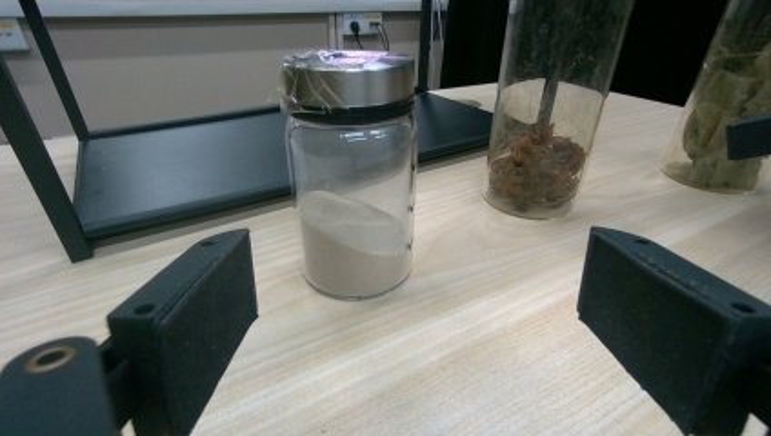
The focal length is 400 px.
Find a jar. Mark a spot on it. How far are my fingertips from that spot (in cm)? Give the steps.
Where the fingertips would meet: at (421, 240), depth ~ 11.2 cm
Jar: at (350, 88), depth ~ 14.1 cm
Ahead = object depth - fingertip depth = 14.1 - 11.2 = 2.9 cm
Right of the fingertips ~ -2.3 cm
Down from the fingertips ~ -5.3 cm
Total distance = sqrt(ahead**2 + right**2 + down**2) = sqrt(2.9**2 + (-2.3)**2 + (-5.3)**2) = 6.5 cm
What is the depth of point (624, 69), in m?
1.00
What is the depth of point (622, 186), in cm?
30.9
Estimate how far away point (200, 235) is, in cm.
23.8
